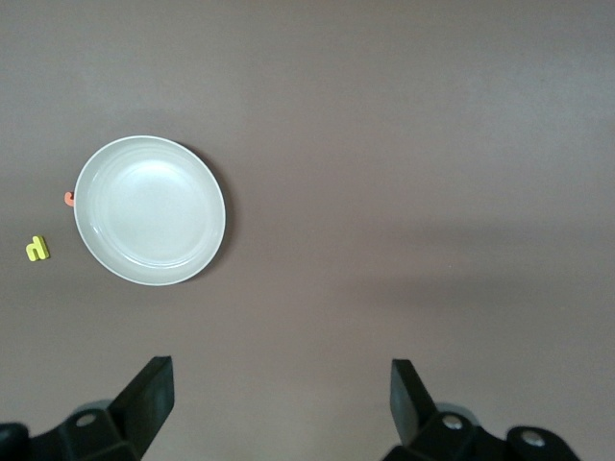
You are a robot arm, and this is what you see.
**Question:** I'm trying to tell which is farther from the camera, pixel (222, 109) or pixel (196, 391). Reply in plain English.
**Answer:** When pixel (222, 109) and pixel (196, 391) are compared by camera distance, the farther is pixel (196, 391).

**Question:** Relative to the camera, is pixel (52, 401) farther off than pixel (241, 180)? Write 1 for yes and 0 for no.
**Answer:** 1

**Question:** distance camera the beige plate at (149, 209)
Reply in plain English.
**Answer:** The beige plate at (149, 209) sits 50.3 cm from the camera.

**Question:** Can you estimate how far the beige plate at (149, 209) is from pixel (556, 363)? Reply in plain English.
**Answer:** The real-world distance between pixel (556, 363) and the beige plate at (149, 209) is approximately 62.8 cm.

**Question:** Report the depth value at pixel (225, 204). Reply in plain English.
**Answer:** The distance between the lens and pixel (225, 204) is 50.2 cm.

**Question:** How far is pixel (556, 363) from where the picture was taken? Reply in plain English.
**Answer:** Looking through the camera, pixel (556, 363) is about 54.7 cm away.

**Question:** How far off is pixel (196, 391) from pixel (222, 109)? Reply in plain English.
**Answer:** From pixel (222, 109) to pixel (196, 391) it is 41.6 cm.

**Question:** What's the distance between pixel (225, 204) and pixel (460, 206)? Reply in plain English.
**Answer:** The estimated distance from pixel (460, 206) to pixel (225, 204) is 31.7 cm.

